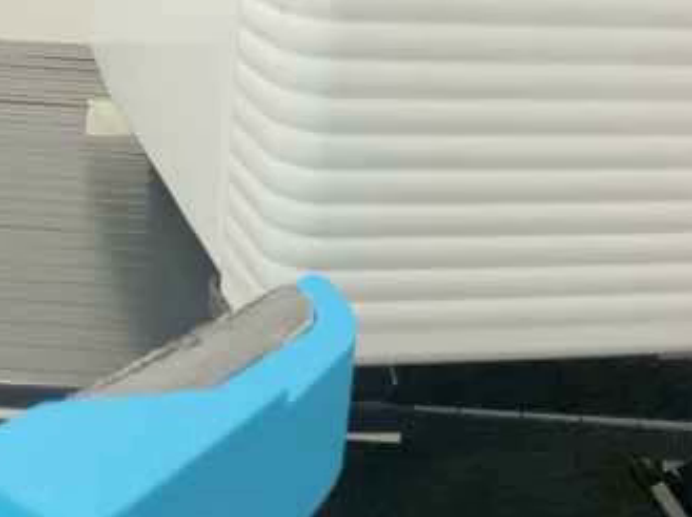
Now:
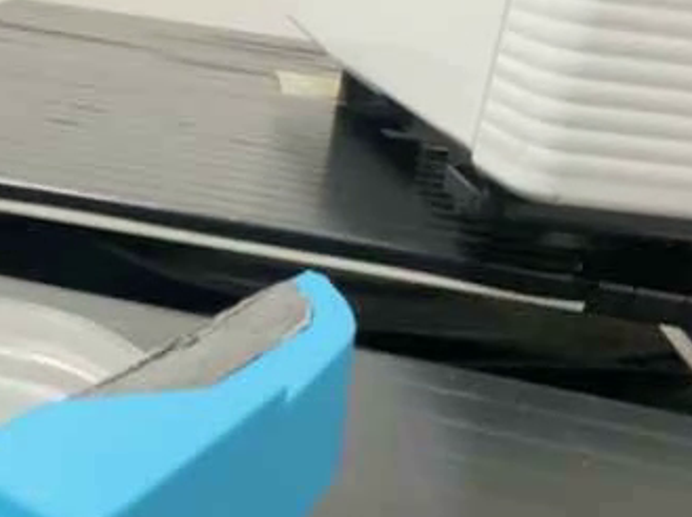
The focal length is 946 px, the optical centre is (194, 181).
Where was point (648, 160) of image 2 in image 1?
[434, 298]
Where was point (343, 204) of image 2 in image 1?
[109, 317]
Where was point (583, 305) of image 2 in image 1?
[400, 436]
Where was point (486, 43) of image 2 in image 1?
[224, 133]
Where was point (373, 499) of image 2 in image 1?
out of view
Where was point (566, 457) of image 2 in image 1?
out of view
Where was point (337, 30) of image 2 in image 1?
[120, 68]
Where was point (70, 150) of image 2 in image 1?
out of view
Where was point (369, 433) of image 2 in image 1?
out of view
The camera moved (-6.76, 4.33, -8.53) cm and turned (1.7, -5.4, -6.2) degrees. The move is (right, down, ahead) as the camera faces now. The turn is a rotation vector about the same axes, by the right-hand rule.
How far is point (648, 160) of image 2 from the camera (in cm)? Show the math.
Match in image 1: (434, 298)
Lens distortion: small
With the camera's turn undone = (434, 298) rotated by (-1.7, 5.4, 6.2) degrees = (516, 361)
Shift in y = 361 − 160 = 201 px
Pixels from centre = 361 − 181 = 180 px
Depth = (focal length × move down − pixels from centre × move ahead) / shift = (946 × 4.33 − 180 × (-8.53)) / 201 = (4096.18 − (-1535.4)) / 201 = 5631.58 / 201 = 28.0 cm
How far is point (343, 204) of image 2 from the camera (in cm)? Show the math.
Match in image 1: (109, 317)
Lens distortion: small
With the camera's turn undone = (109, 317) rotated by (-1.7, 5.4, 6.2) degrees = (182, 340)
Shift in x = 182 − 343 = -161 px
Pixels from centre = 182 − 194 = -12 px
Depth = (focal length × move right − pixels from centre × move ahead) / shift = (946 × (-6.76) − (-12) × (-8.53)) / (-161) = (-6394.96 − 102.36) / (-161) = -6497.32 / (-161) = 40.4 cm
